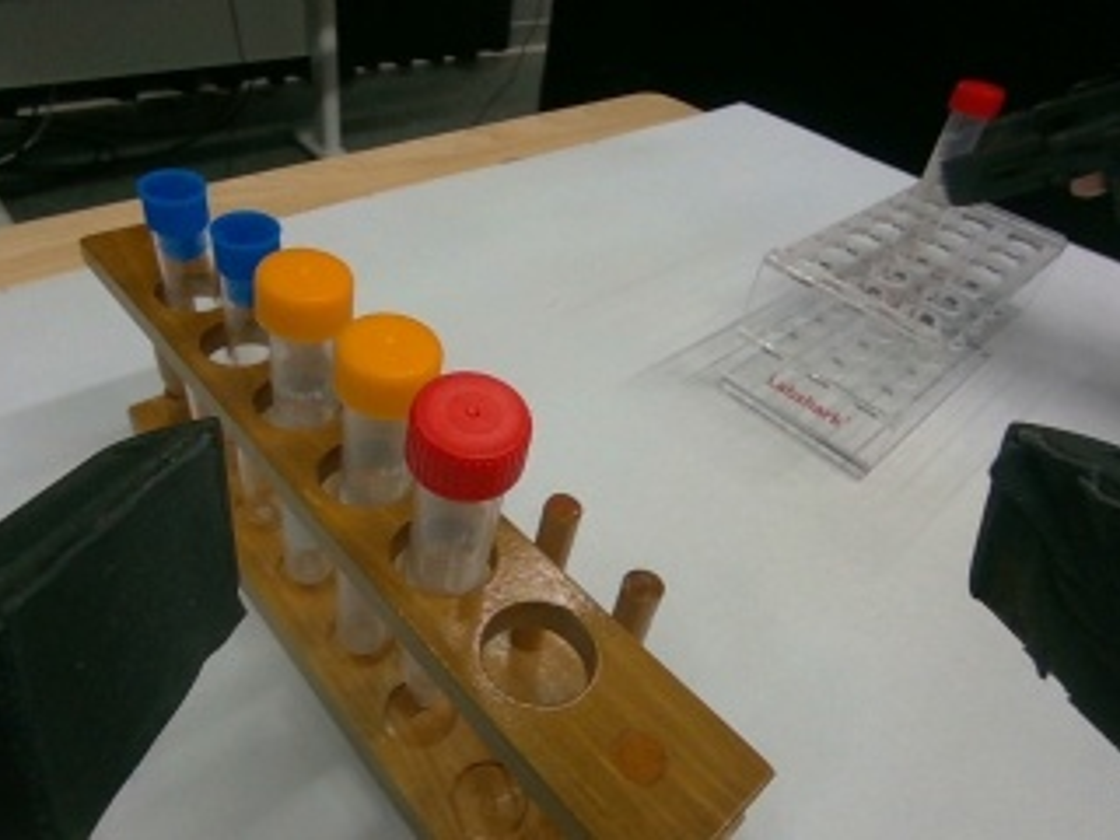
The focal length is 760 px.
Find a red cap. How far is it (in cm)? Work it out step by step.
Position in the image: (467, 414)
Edges: (469, 372), (469, 498)
Apparent span = 498 − 372 = 126 px
True span ≈ 2.1 cm
Distance = focal length × true span ÷ apparent span = 760 × 2.1 ÷ 126 = 12.7 cm
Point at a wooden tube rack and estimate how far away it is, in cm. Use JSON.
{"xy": [575, 747], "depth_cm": 13.5}
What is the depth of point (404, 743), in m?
0.202
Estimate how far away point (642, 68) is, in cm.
139.5
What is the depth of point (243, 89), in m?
2.123
